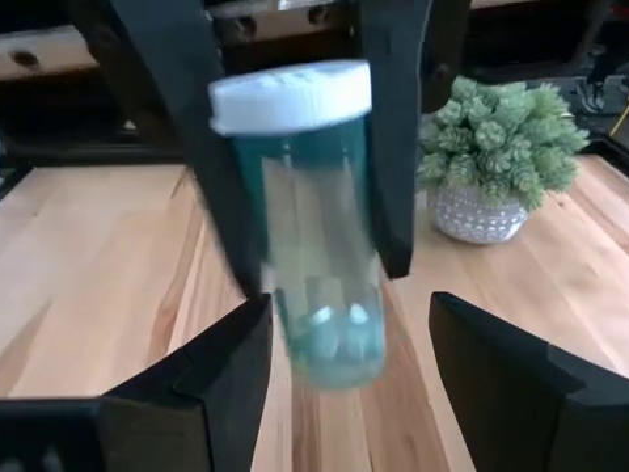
Let me know the depth of the spot at [463, 97].
Answer: 35.0 cm
What's the depth to the spot at [30, 298]?
Answer: 34.0 cm
What is the depth value of the spot at [464, 88]?
Answer: 35.2 cm
Looking at this photo, is the spot at [15, 205] or the spot at [302, 283] farther from where the picture was taken?
Answer: The spot at [15, 205]
From where this photo was taken, how far away is the spot at [621, 296]?
Answer: 34.2 cm
